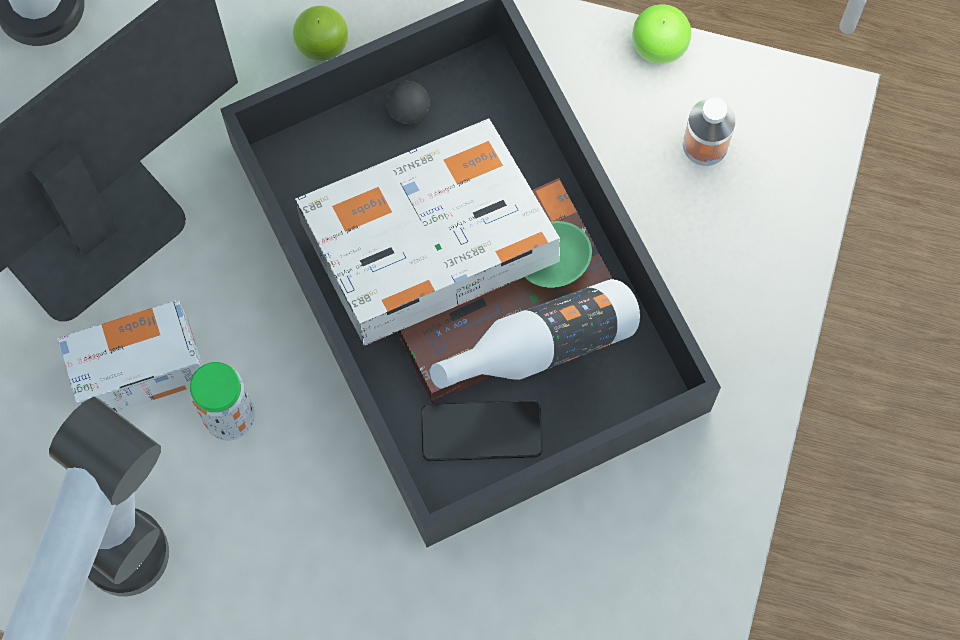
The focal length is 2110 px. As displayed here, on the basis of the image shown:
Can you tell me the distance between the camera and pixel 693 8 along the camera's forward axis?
3.69 m

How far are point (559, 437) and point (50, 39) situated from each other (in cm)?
86.3

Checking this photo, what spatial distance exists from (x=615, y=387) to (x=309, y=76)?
555 millimetres

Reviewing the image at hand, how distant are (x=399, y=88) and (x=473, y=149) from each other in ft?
0.47

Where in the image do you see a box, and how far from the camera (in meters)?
(132,357), 2.604 meters

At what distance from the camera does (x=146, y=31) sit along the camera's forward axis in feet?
7.94

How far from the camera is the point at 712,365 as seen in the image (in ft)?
8.85

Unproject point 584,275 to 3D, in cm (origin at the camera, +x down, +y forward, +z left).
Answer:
(-5.6, 267.6, -13.3)

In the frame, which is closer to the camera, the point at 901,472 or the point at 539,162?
the point at 539,162

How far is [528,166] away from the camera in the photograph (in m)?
2.77

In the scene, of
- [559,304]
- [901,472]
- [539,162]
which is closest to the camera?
[559,304]

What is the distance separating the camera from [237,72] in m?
2.81

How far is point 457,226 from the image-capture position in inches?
103.26

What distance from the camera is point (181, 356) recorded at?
2604 millimetres

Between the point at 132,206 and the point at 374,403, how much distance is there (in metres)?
0.45

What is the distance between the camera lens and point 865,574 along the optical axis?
339.9cm

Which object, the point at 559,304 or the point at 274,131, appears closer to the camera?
the point at 559,304

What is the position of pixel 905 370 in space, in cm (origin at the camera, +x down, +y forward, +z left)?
(8.4, 349.7, -70.5)
